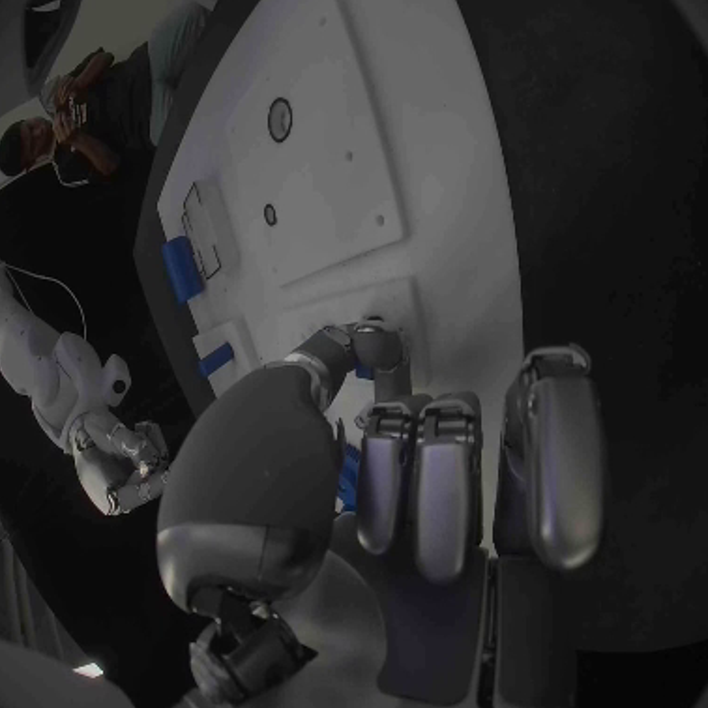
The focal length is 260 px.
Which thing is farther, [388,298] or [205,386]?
[205,386]

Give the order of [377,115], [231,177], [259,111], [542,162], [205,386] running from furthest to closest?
[205,386] > [231,177] > [259,111] > [377,115] > [542,162]

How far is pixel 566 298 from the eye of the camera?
90mm

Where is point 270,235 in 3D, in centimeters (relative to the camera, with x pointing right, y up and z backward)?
(-5.6, 6.5, -16.0)

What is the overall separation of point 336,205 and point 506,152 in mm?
84

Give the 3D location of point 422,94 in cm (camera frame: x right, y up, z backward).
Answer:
(3.0, 9.2, -8.8)

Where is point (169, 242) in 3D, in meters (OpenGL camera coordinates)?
(-0.198, 0.098, -0.223)

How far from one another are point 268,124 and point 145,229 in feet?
1.328

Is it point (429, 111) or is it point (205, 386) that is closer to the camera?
point (429, 111)

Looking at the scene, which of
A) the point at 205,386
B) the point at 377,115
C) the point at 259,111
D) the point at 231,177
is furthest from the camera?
the point at 205,386

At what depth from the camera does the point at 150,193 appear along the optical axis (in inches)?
11.56

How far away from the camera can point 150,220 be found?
32.2 centimetres

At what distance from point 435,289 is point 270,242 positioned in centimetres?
11.2

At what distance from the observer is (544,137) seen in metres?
0.073

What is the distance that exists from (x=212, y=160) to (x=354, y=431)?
225 mm

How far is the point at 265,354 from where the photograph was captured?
0.234 meters

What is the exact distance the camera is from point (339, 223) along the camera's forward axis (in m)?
0.128

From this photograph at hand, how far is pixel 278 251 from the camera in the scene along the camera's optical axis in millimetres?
162

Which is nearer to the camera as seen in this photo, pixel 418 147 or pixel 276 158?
pixel 418 147

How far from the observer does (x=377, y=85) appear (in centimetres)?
9.6

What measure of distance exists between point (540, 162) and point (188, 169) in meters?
0.288

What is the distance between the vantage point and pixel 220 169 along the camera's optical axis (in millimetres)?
176

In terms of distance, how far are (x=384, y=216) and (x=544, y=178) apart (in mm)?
73
